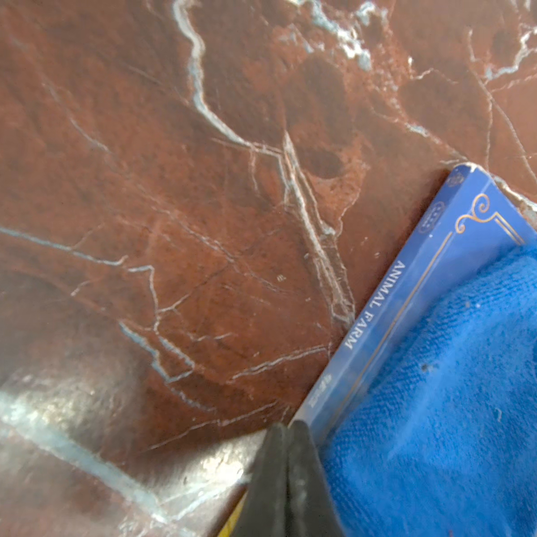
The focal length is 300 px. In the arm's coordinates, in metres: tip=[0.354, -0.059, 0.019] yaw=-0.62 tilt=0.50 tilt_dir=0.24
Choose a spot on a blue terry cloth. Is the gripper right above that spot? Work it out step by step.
Blue terry cloth: pixel (441, 455)
Going straight down, the gripper lands at: (278, 417)
Offset right in the picture ≈ 0.059 m
Offset up in the picture ≈ -0.019 m
Picture right, in the arm's axes = (cos(yaw), sin(yaw)) = (cos(-0.62), sin(-0.62)) = (0.814, -0.581)
Picture up, in the arm's axes = (-sin(yaw), cos(yaw)) = (0.581, 0.814)
Move = offset right * picture right + offset up * picture up = 0.059 * (0.814, -0.581) + (-0.019) * (0.581, 0.814) = (0.037, -0.050) m
Target = tip + move = (0.354, -0.059) + (0.037, -0.050) = (0.391, -0.109) m
Length of the move = sqrt(0.037^2 + (-0.050)^2) = 0.062 m
Lined up (within 0.02 m)? 0.062 >= 0.02, so no
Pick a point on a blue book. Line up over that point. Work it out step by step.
Blue book: pixel (470, 226)
Going straight down, the gripper lands at: (278, 417)
Offset right in the picture ≈ 0.074 m
Offset up in the picture ≈ 0.061 m
Picture right, in the arm's axes = (cos(yaw), sin(yaw)) = (cos(-0.62), sin(-0.62)) = (0.814, -0.581)
Picture up, in the arm's axes = (-sin(yaw), cos(yaw)) = (0.581, 0.814)
Move = offset right * picture right + offset up * picture up = 0.074 * (0.814, -0.581) + 0.061 * (0.581, 0.814) = (0.096, 0.007) m
Target = tip + move = (0.354, -0.059) + (0.096, 0.007) = (0.450, -0.052) m
Length of the move = sqrt(0.096^2 + 0.007^2) = 0.096 m
Lined up before moving (within 0.02 m)? 0.096 >= 0.02, so no
